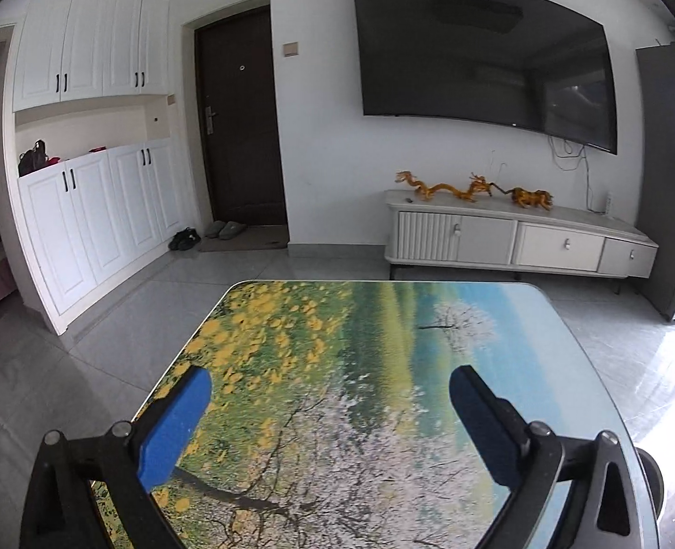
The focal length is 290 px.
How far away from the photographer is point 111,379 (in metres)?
0.88

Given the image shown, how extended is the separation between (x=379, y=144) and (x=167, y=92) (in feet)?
5.83

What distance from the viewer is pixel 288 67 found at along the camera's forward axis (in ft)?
4.08

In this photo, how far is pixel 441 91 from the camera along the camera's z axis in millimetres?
1131

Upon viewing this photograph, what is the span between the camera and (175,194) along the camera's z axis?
6.472 feet

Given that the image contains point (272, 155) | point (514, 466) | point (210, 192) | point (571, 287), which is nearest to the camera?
point (514, 466)

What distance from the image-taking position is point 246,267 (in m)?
1.69

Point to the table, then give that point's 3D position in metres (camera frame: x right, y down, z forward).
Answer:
(382, 323), at (0.065, 0.070, 0.411)

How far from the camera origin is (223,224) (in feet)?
7.45

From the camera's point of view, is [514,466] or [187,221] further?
[187,221]

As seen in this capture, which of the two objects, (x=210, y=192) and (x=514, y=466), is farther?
(x=210, y=192)

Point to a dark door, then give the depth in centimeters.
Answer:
(240, 121), 183.5 centimeters

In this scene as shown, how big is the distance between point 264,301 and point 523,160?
1.54m

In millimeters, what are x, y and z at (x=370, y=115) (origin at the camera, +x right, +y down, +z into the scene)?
(169, -812, 1316)

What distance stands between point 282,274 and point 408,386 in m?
1.34

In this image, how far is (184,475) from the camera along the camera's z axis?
0.20 meters

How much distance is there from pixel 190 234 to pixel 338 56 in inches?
66.86

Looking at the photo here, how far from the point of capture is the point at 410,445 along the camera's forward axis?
0.23m

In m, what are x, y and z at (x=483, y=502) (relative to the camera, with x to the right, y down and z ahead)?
(0.128, 0.194, 0.166)
